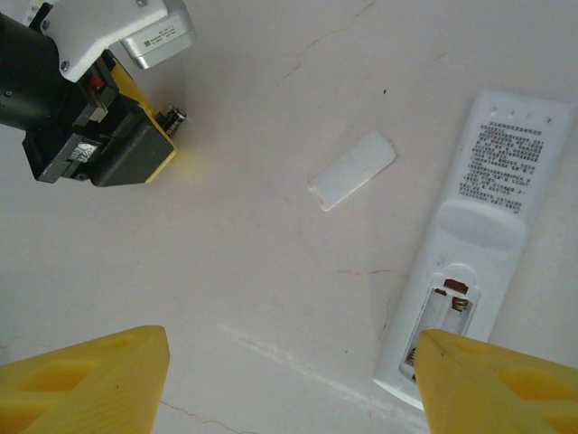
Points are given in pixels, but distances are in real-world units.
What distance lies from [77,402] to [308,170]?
0.207 metres

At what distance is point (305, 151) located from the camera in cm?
25.0

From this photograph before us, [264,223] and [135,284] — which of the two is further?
[135,284]

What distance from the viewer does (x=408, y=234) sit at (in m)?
0.220

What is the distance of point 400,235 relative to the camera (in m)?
0.222

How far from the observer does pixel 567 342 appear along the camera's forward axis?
0.611 ft

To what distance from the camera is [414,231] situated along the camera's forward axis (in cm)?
21.9

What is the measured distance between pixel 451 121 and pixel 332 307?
139 mm

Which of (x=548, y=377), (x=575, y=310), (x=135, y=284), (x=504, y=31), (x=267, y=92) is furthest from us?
(x=135, y=284)

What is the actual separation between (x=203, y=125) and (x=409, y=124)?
0.517ft

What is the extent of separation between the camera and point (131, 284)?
30.4 cm

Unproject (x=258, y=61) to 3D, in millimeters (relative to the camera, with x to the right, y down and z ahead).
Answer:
(-22, -118, 269)

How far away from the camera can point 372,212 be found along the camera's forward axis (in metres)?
0.229

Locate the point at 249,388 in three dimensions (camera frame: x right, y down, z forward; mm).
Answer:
(-27, 124, 255)

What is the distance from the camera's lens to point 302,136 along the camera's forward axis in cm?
25.1

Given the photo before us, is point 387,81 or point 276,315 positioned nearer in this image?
point 387,81

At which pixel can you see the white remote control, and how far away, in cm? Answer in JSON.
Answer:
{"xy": [491, 208], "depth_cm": 18.7}

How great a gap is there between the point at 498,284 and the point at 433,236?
0.131 ft
